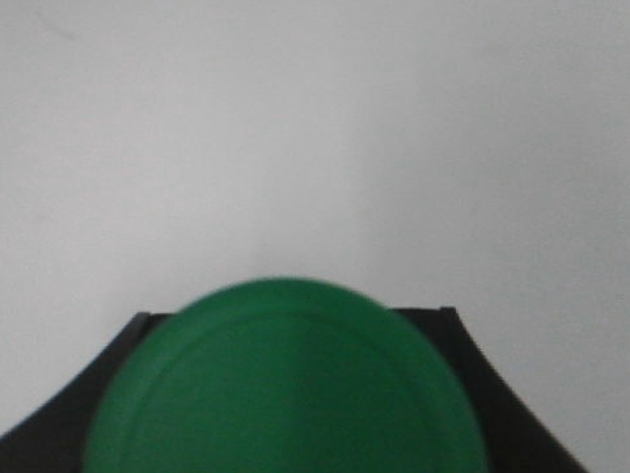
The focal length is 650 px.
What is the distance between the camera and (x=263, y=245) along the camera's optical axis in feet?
0.623

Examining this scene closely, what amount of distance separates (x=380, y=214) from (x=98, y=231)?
0.274 ft

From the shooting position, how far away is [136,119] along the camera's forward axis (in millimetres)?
207

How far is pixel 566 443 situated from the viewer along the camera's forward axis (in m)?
0.169

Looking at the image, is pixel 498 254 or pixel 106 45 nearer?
pixel 498 254

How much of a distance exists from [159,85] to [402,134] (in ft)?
0.269

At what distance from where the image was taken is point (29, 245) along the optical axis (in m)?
0.188

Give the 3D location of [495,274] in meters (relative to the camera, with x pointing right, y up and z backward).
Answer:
(0.051, -0.011, -0.187)

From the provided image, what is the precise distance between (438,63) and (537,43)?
3.6cm

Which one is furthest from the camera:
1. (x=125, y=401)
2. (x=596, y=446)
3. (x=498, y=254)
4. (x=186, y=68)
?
(x=186, y=68)

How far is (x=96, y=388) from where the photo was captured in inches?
3.44

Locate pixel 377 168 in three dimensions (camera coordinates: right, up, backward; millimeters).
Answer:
(19, 21, -200)

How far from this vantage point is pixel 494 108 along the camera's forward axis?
20.9cm

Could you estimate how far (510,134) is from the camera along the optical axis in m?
0.205

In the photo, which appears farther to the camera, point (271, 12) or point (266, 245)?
point (271, 12)

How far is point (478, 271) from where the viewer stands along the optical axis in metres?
0.187

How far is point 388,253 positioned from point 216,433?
121mm

